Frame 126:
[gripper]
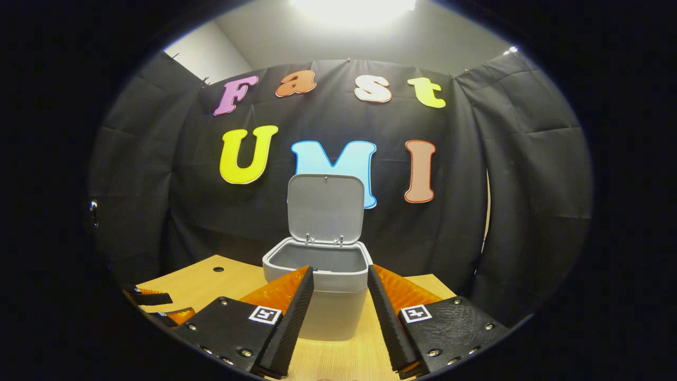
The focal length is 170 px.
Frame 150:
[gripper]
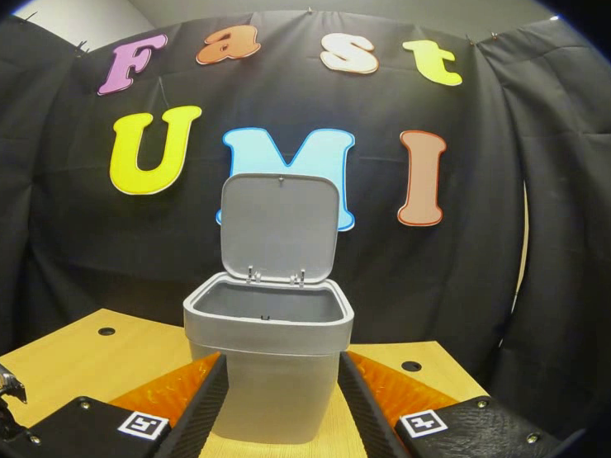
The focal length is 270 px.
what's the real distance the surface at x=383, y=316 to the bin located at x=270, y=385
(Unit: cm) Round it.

54 cm

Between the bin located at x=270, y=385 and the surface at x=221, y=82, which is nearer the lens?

the bin located at x=270, y=385

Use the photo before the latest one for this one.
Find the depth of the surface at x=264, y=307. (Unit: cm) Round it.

7 cm

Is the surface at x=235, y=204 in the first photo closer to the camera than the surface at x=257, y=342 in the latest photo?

no

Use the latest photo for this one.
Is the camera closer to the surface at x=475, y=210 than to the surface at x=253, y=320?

no

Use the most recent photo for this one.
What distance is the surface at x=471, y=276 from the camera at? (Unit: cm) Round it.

67 cm

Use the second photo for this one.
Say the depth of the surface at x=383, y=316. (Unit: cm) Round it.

71 cm

